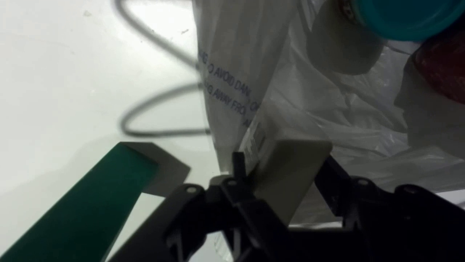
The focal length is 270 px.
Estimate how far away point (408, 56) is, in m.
0.177
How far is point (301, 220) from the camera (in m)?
0.230
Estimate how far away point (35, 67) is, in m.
0.179
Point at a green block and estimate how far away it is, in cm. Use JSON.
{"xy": [73, 235], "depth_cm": 12.2}
